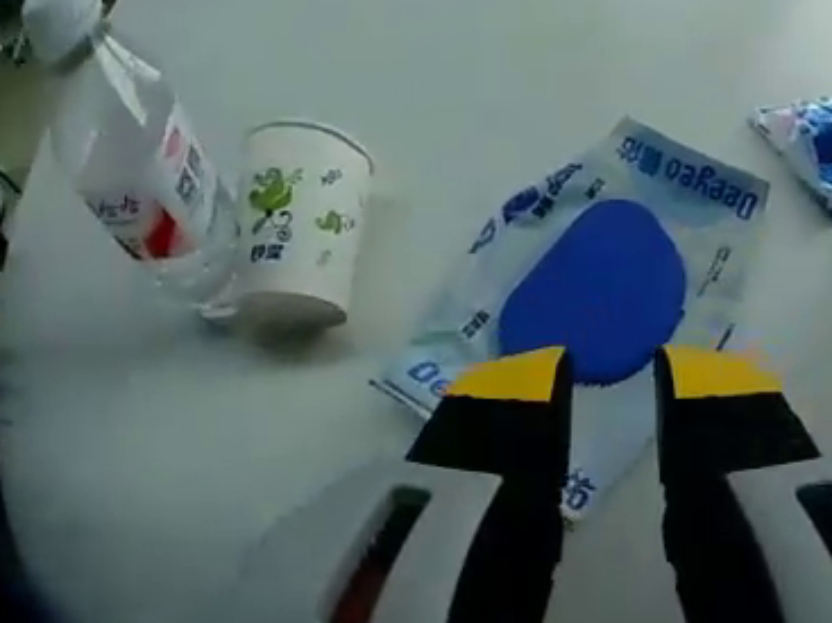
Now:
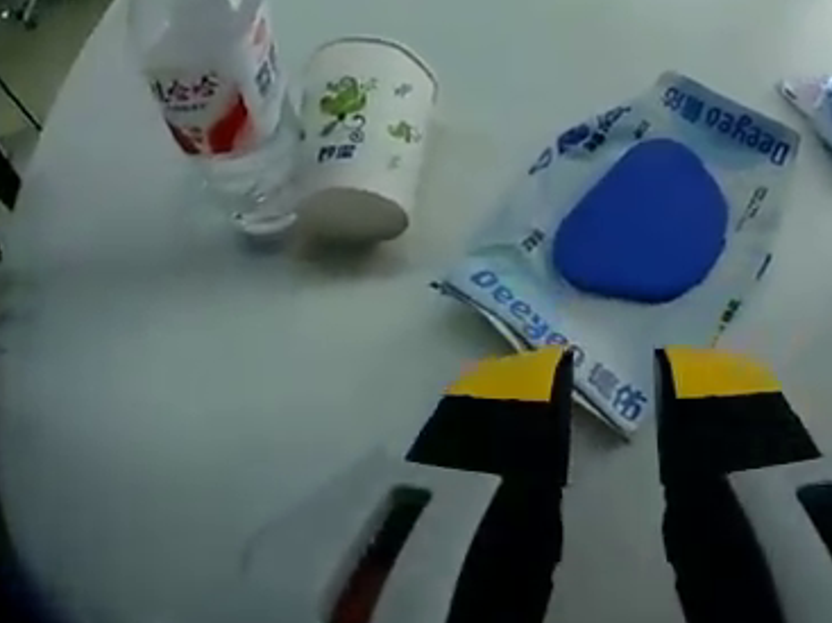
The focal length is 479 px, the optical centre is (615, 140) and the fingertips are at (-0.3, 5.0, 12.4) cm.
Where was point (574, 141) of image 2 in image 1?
[522, 207]
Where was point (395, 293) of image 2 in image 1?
[341, 382]
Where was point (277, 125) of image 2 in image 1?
[211, 222]
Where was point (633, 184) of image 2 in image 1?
[585, 252]
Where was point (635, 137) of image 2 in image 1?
[588, 197]
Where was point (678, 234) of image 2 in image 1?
[634, 304]
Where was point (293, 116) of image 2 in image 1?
[230, 205]
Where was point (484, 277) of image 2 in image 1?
[423, 370]
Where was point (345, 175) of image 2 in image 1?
[275, 277]
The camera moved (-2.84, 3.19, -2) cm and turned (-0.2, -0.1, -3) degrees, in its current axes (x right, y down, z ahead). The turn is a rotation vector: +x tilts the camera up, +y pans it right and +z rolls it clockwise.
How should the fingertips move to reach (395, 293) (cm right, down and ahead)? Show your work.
In image 1: (341, 382)
Lens distortion: too large to triangulate
Estimated depth ≈ 19.0 cm
Right of the camera ≈ -9.8 cm
Down from the camera ≈ 6.8 cm
Offset = (right, down, depth) - fingertips = (-9.8, 6.8, 19.0) - (-0.3, 5.0, 12.4) = (-9.5, 1.8, 6.6) cm
Between the fingers? no
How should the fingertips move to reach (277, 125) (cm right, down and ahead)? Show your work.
In image 1: (211, 222)
Lens distortion: too large to triangulate
Estimated depth ≈ 16.1 cm
Right of the camera ≈ -13.9 cm
Down from the camera ≈ -0.6 cm
Offset = (right, down, depth) - fingertips = (-13.9, -0.6, 16.1) - (-0.3, 5.0, 12.4) = (-13.6, -5.6, 3.7) cm
Between the fingers? no
